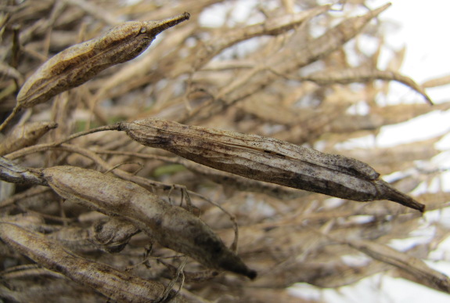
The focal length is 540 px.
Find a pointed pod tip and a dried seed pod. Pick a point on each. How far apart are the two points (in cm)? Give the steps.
Pointed pod tip: pixel (398, 196), depth ≈ 10.0 cm
Dried seed pod: pixel (268, 160), depth ≈ 9.9 cm
Difference across the image ≈ 2.5 cm
Depth difference = 10.0 − 9.9 = 0.1 cm
Distance = √(difference across the image² + depth difference²) = √(2.5² + 0.1²) = 2.5 cm
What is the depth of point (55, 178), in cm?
10.4
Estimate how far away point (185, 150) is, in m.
0.10
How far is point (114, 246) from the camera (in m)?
0.11
